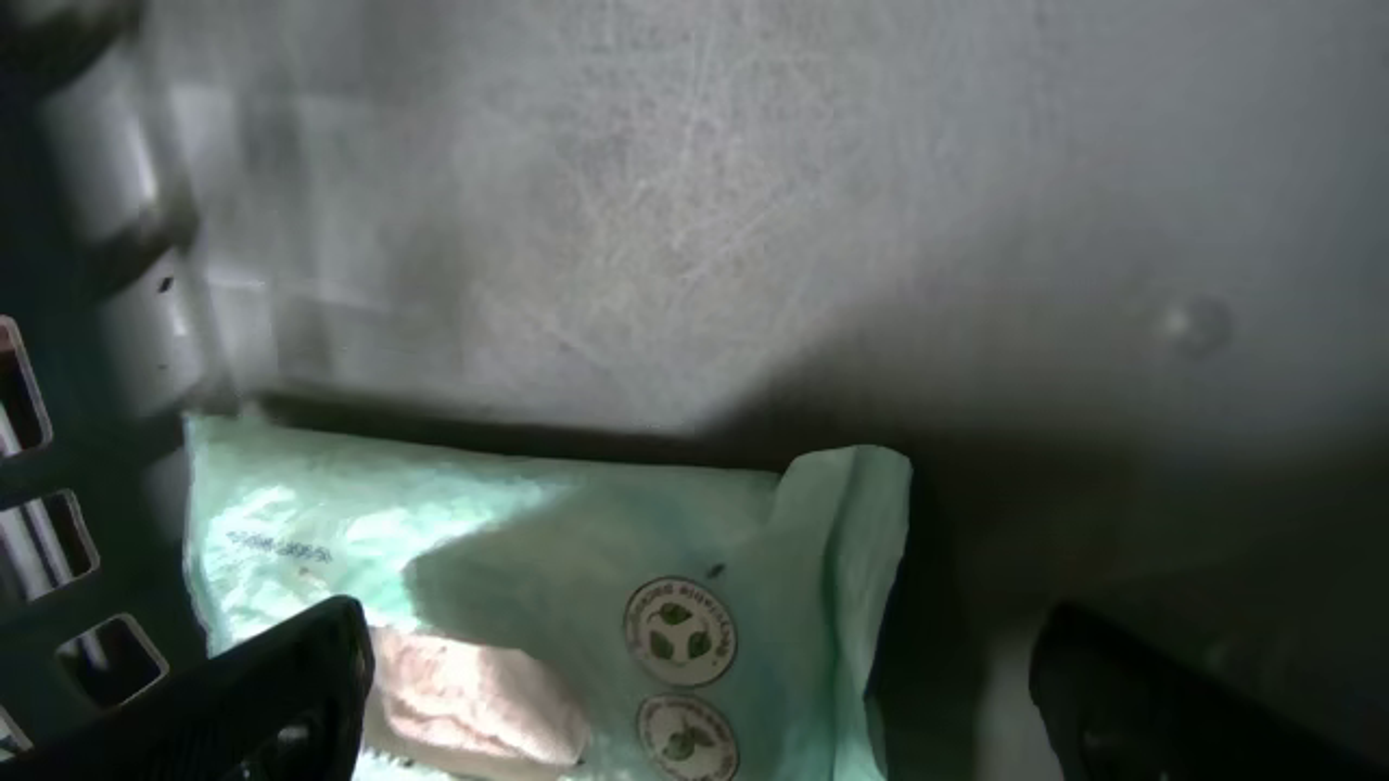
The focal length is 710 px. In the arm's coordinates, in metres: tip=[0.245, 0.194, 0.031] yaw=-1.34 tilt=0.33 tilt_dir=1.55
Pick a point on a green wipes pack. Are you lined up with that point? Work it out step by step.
Green wipes pack: pixel (623, 610)
Going straight down, the gripper lands at: (691, 640)
Gap right in the picture ≈ -0.006 m
Gap up in the picture ≈ 0.008 m
Picture right, in the arm's axes = (cos(yaw), sin(yaw)) = (cos(-1.34), sin(-1.34)) = (0.229, -0.973)
Picture up, in the arm's axes = (-sin(yaw), cos(yaw)) = (0.973, 0.229)
Move = gap right × picture right + gap up × picture up = -0.006 × (0.229, -0.973) + 0.008 × (0.973, 0.229) = (0.006, 0.008) m
Goal = tip + move = (0.245, 0.194) + (0.006, 0.008) = (0.251, 0.202) m
Length of the move = √(0.006² + 0.008²) = 0.010 m
Lined up (within 0.02 m)? 0.010 < 0.02, so yes
